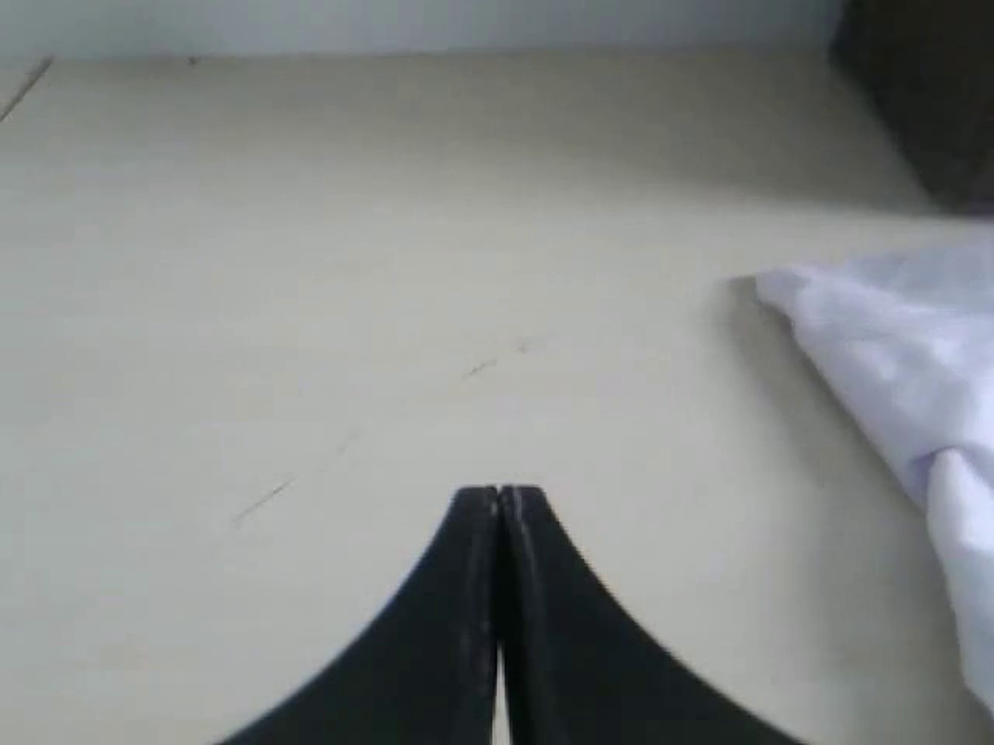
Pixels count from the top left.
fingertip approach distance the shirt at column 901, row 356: 20.6 cm
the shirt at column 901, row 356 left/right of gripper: right
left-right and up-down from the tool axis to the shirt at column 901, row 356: right 17.3 cm; down 5.1 cm
